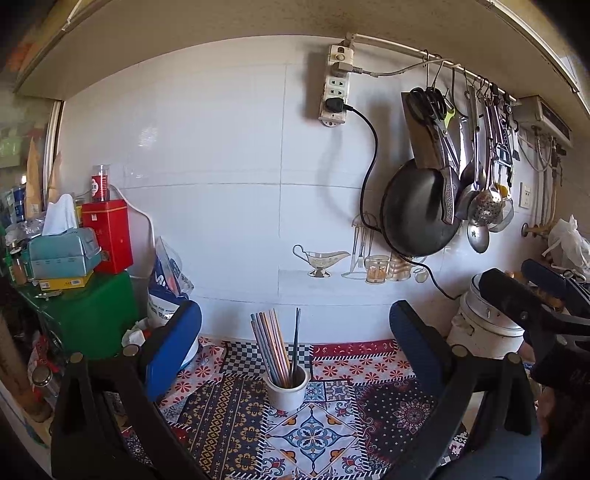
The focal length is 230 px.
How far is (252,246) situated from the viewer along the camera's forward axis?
52.2cm

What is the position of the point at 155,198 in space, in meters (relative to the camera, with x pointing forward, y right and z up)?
(0.491, -0.355, 0.099)

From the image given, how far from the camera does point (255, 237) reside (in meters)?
0.52

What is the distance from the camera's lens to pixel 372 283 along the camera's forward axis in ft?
1.79

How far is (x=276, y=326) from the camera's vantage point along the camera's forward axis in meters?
0.47

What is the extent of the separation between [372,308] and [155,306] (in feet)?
1.79

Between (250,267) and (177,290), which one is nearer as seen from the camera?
(177,290)

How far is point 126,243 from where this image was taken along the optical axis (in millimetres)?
497

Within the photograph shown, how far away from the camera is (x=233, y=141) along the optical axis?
46.1 centimetres

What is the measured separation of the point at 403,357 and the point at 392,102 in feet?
2.29

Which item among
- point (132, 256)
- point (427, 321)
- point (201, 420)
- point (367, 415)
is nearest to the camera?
point (201, 420)

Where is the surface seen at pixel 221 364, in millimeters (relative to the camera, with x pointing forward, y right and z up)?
(528, -205, -348)

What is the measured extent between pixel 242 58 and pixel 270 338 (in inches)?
25.71

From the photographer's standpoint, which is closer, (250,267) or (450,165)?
(450,165)

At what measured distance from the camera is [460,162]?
46.0 cm

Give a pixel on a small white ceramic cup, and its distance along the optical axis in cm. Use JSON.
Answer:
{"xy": [287, 391], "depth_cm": 37.3}

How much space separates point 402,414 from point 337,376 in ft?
0.68

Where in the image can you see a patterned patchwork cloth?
(321, 436)

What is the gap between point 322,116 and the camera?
16.66 inches

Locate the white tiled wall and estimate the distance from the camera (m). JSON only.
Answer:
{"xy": [221, 185], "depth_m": 0.486}
